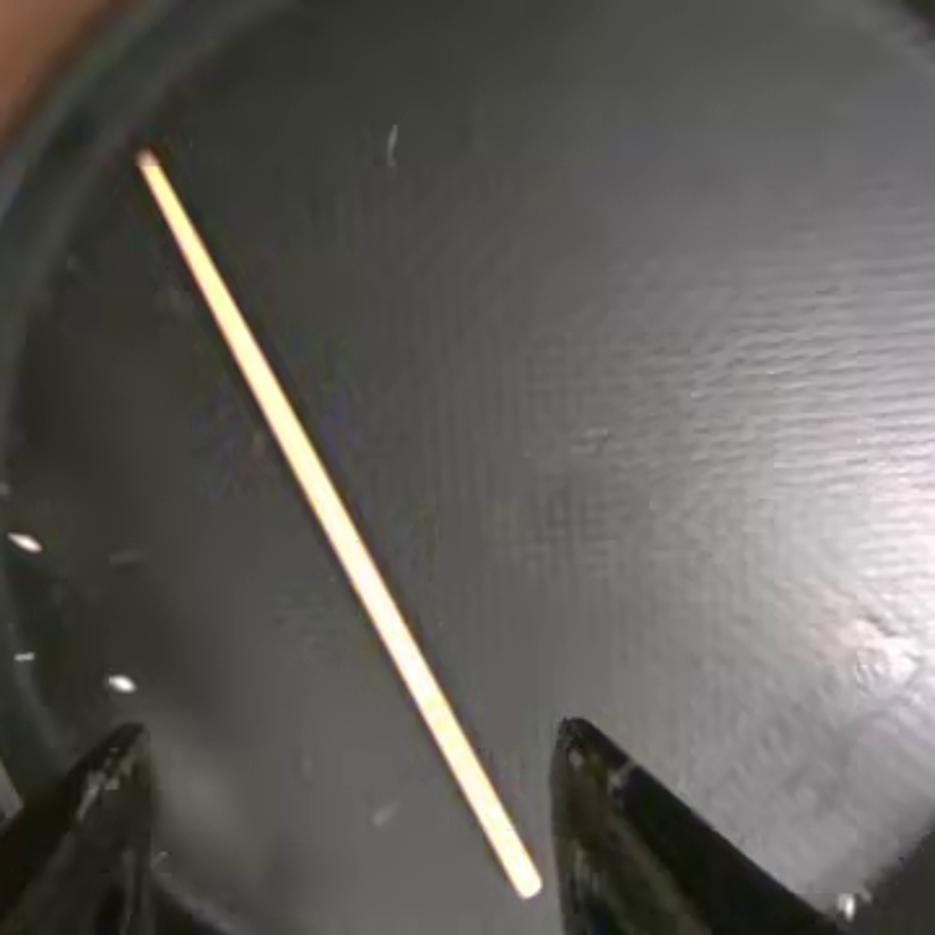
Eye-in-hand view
Q1. How far forward of the tool tip is the round black tray at column 775, row 390, along the tool axis? Give it in mm. Digits only.
A1. 160

Q2. What is the projected distance from the fingertips to the single wooden chopstick at column 336, row 523 along the approach direction? Give it in mm. Digits only.
A2. 140

Q3. What is the lateral distance, with direction, from the gripper tips to the single wooden chopstick at column 336, row 523? Give it in mm. Digits only. Count right as positive.
A3. -6

